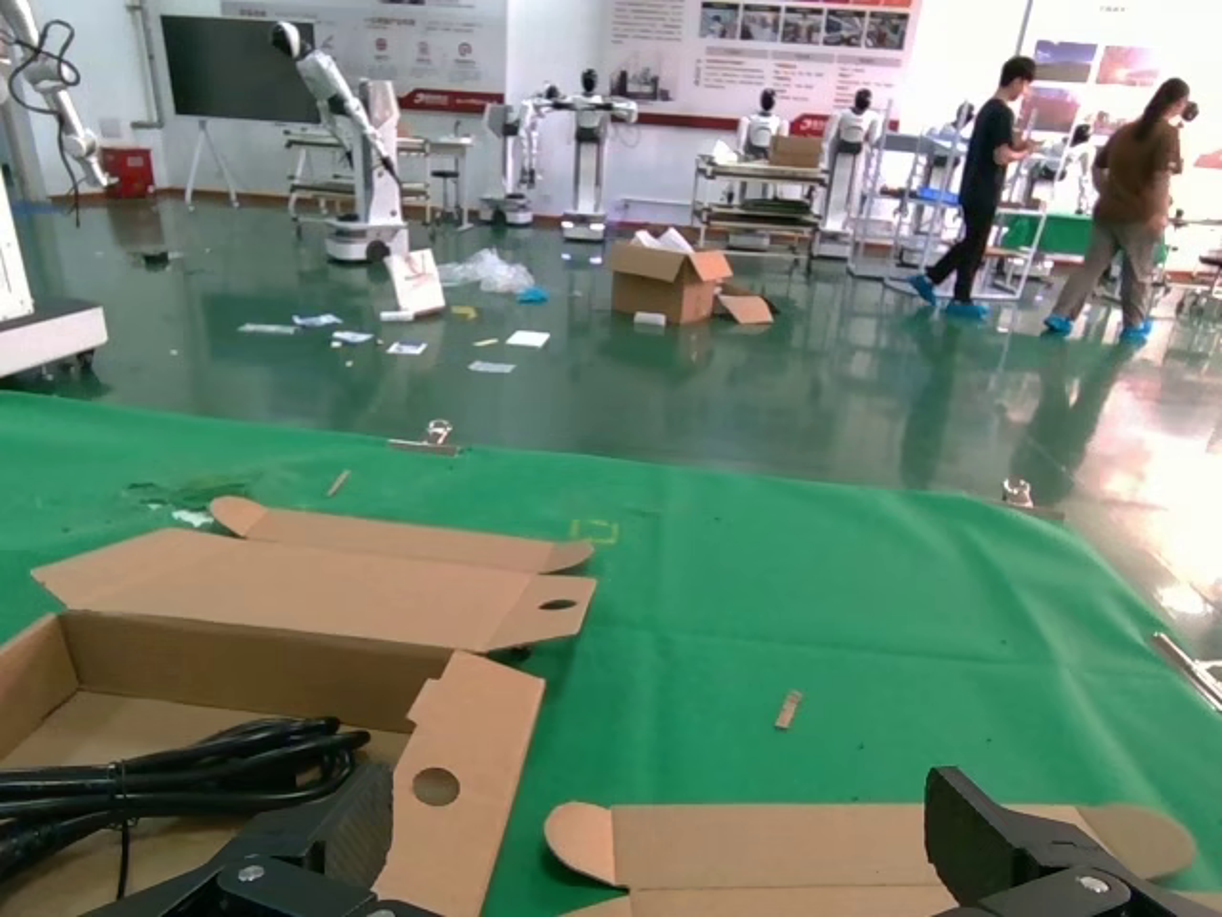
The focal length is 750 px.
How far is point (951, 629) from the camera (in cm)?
53.1
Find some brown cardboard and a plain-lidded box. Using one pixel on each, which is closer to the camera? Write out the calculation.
Brown cardboard: at (312, 530), depth ≈ 59.8 cm
Plain-lidded box: at (673, 285), depth ≈ 420.6 cm
Depths: 59.8 < 420.6
Closer: brown cardboard
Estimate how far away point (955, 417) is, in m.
3.19
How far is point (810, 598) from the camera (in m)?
0.56
